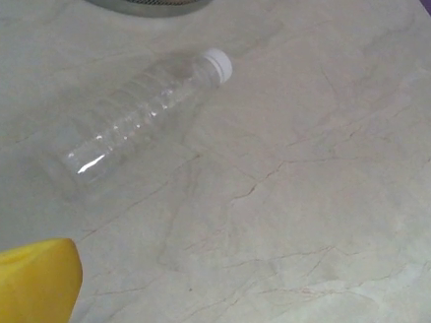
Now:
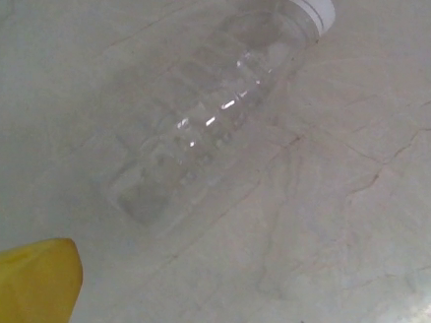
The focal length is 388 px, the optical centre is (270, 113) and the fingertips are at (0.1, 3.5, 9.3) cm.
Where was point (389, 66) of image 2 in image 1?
[266, 116]
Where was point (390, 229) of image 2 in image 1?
[260, 227]
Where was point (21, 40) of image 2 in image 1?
out of view
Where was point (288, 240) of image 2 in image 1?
[185, 227]
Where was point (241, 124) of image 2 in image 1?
[155, 139]
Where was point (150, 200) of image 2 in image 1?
[78, 185]
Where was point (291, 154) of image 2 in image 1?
[192, 166]
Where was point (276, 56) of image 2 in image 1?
[187, 93]
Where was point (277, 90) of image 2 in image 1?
[184, 119]
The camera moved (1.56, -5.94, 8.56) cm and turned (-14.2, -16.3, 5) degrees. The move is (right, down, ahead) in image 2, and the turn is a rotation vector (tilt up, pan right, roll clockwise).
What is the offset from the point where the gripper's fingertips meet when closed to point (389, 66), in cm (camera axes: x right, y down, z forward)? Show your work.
Match in image 1: (266, 116)
Lens distortion: small
Corrected for the turn = (266, 116) rotated by (14.2, 16.3, -5) degrees = (377, 11)
Shift in y = 11 - 66 = -55 px
Pixels from centre = 11 - 113 = -102 px
Depth = (focal length × move down - pixels from centre × move ahead) / shift = (388 × (-5.94) - (-102) × 8.56) / (-55) = (-2304.72 - (-873.12)) / (-55) = -1431.6 / (-55) = 26.0 cm
Right of the camera = (x - centre x) × depth / focal length = (389 - 270) × 26.0 / 388 = 8.0 cm
Down from the camera = (y - centre y) × depth / focal length = (66 - 113) × 26.0 / 388 = -3.1 cm
Offset = (right, down, depth) - fingertips = (8.0, -3.1, 26.0) - (0.1, 3.5, 9.3) = (7.9, -6.6, 16.7) cm
If I closed now, would that point be between the fingertips? no
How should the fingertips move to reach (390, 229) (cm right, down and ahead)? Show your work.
Match in image 1: (260, 227)
Lens distortion: small
Corrected for the turn = (260, 227) rotated by (14.2, 16.3, -5) degrees = (377, 125)
Shift in y = 125 - 229 = -104 px
Pixels from centre = 125 - 113 = 12 px
Depth = (focal length × move down - pixels from centre × move ahead) / shift = (388 × (-5.94) - 12 × 8.56) / (-104) = (-2304.72 - 102.72) / (-104) = -2407.44 / (-104) = 23.1 cm
Right of the camera = (x - centre x) × depth / focal length = (390 - 270) × 23.1 / 388 = 7.1 cm
Down from the camera = (y - centre y) × depth / focal length = (229 - 113) × 23.1 / 388 = 6.9 cm
Offset = (right, down, depth) - fingertips = (7.1, 6.9, 23.1) - (0.1, 3.5, 9.3) = (7.0, 3.4, 13.8) cm
If I closed now, would that point be between the fingertips? no
